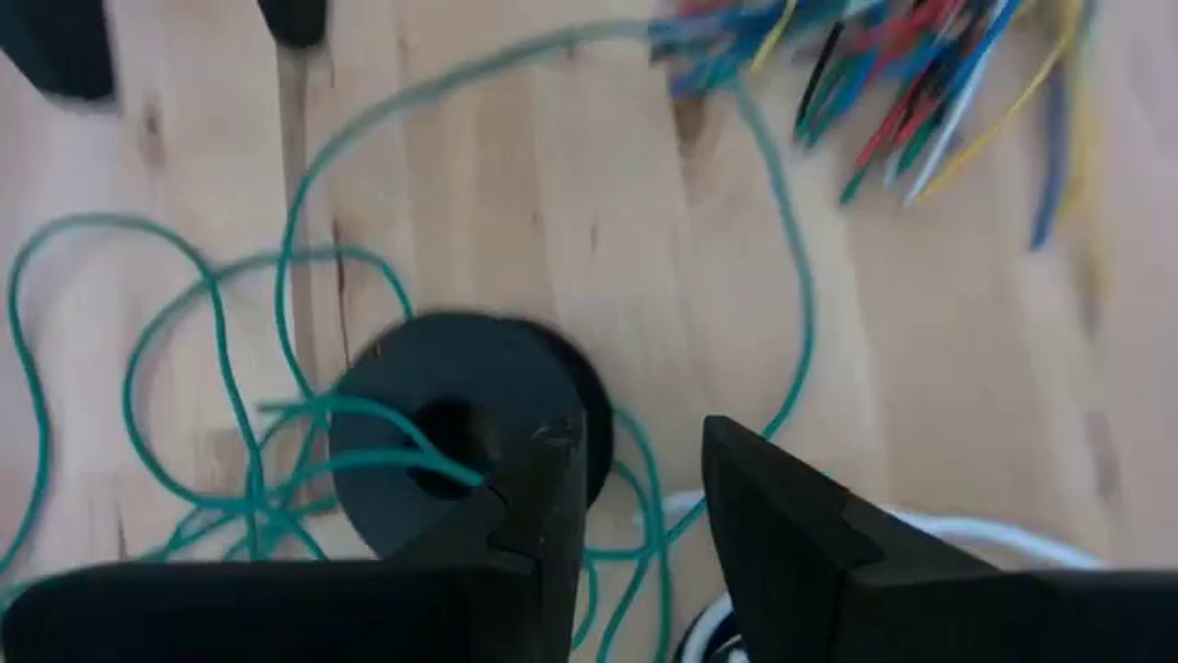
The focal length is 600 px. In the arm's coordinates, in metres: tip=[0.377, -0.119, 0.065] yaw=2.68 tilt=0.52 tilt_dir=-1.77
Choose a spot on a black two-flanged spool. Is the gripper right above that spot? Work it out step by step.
Black two-flanged spool: pixel (485, 376)
Going straight down, the gripper lands at: (663, 430)
Error right in the image ≈ -0.040 m
Error up in the image ≈ 0.013 m
Image right, in the arm's axes = (cos(yaw), sin(yaw)) = (cos(2.68), sin(2.68)) = (-0.895, 0.445)
Image up, in the arm's axes = (-sin(yaw), cos(yaw)) = (-0.445, -0.895)
Move = error right * image right + error up * image up = -0.040 * (-0.895, 0.445) + 0.013 * (-0.445, -0.895) = (0.030, -0.029) m
New position = tip + move = (0.377, -0.119) + (0.030, -0.029) = (0.407, -0.148) m
Length of the move = sqrt(0.030^2 + (-0.029)^2) = 0.042 m
Lined up (within 0.02 m)? 0.042 >= 0.02, so no
